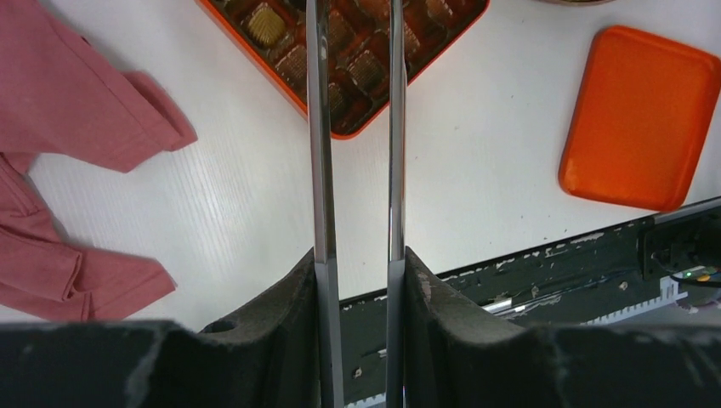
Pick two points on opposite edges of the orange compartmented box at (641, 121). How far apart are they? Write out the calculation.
Physical size ≈ 19.0 cm
Edge pixels: (620, 204), (663, 38)
Apparent size = √((663 - 620)² + (204 - 38)²) = 171 px
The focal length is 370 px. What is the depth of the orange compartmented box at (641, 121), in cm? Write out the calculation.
Distance from the camera = focal length · physical size / apparent size = 370 · 19.0 / 171 = 41.1 cm
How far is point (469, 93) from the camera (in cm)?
37.2
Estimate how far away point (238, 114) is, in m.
0.325
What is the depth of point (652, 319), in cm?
49.2
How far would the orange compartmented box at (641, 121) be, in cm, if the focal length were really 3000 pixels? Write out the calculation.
Distance from the camera = focal length · physical size / apparent size = 3000 · 19.0 / 171 = 333.3 cm
